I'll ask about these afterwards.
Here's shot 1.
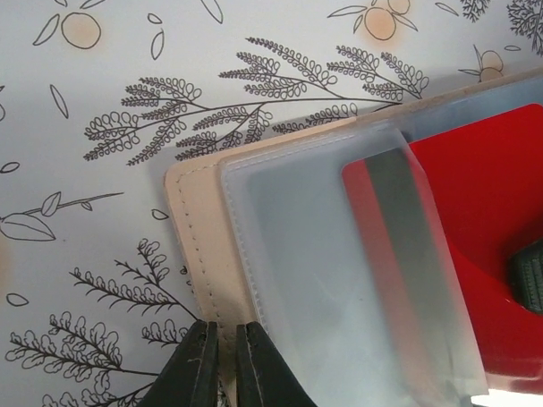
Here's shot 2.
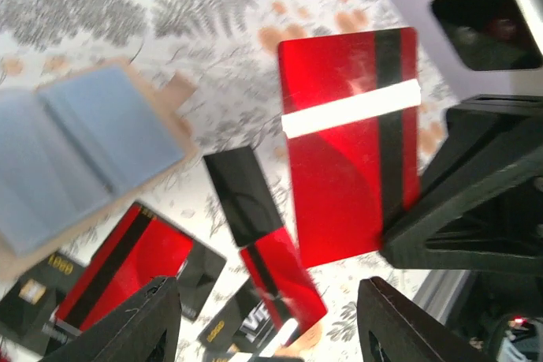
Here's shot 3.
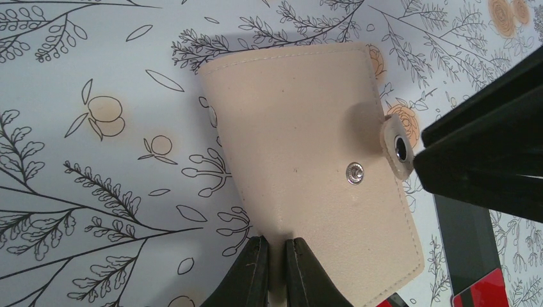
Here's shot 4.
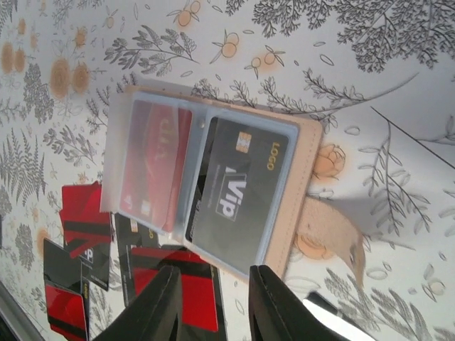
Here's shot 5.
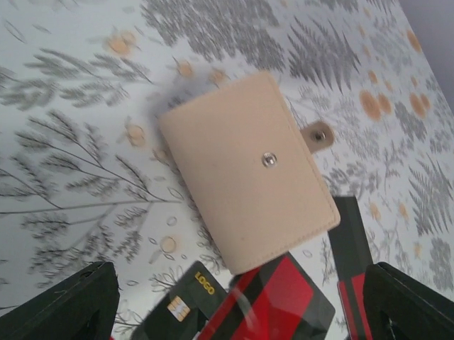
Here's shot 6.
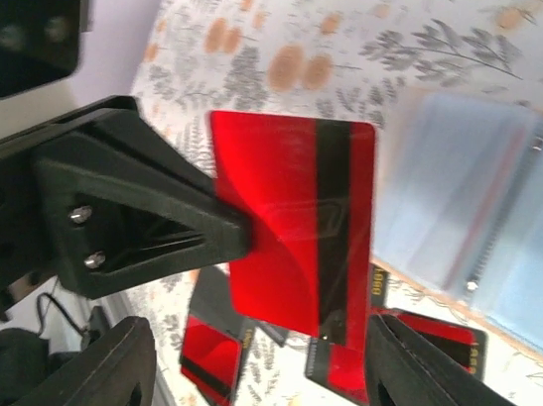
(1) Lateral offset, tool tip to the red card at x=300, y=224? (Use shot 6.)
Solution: Right: 1.1 cm
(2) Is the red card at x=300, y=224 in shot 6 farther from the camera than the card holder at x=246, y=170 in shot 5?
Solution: No
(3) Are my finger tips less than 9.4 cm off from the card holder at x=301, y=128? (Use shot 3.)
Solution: Yes
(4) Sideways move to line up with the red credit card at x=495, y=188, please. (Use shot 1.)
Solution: Right: 7.0 cm
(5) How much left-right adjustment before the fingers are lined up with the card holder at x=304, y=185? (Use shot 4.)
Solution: Right: 4.5 cm
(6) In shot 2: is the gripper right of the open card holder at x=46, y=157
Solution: Yes
